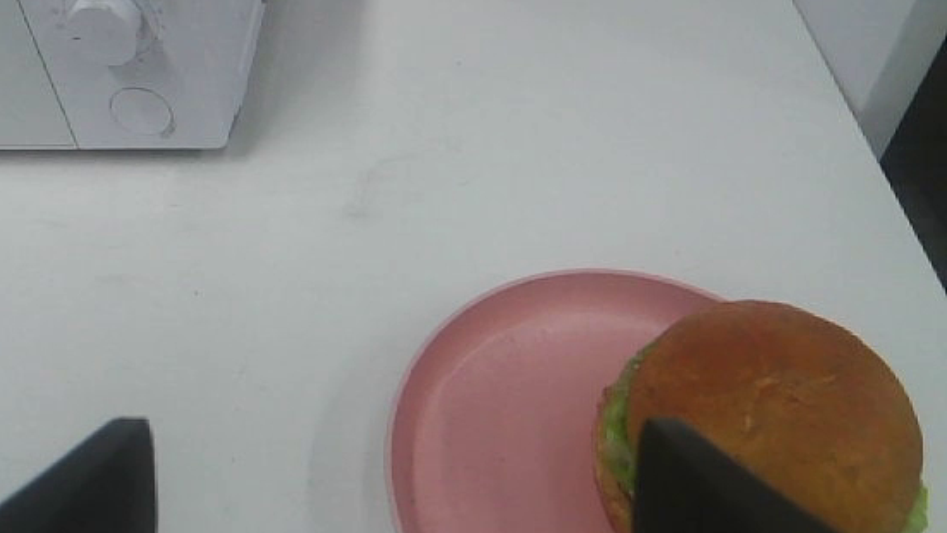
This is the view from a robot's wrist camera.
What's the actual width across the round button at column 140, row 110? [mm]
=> 35 mm
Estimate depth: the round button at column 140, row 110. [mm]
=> 509 mm
